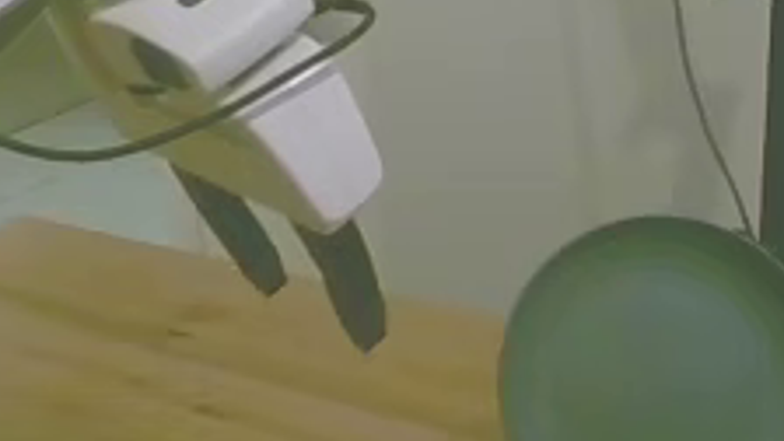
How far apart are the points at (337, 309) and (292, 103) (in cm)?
13.6
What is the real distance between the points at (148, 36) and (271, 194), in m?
0.092
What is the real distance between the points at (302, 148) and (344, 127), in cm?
2.1
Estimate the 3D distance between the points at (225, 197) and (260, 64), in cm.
16.3
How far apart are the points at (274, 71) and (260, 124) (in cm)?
2.3
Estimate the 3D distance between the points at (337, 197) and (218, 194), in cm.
14.7
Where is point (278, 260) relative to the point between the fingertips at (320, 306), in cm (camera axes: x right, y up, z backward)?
-2.0, 1.8, -3.1
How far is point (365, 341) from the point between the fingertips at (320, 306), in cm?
4.9
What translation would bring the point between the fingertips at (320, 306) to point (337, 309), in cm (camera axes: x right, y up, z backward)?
0.4, 0.8, 5.5
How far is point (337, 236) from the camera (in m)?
0.618
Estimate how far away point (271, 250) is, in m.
0.723
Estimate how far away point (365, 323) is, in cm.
64.8
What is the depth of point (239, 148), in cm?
59.1
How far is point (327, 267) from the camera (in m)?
0.621
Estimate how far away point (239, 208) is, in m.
0.709
